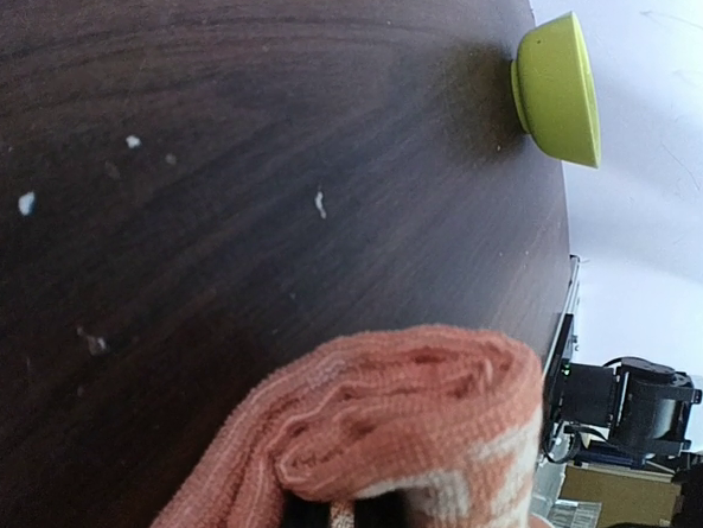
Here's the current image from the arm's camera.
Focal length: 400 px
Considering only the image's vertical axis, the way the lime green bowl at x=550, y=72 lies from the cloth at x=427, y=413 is up.
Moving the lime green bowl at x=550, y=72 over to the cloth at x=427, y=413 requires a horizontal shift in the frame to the left.
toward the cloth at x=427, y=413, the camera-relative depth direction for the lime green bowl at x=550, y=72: closer
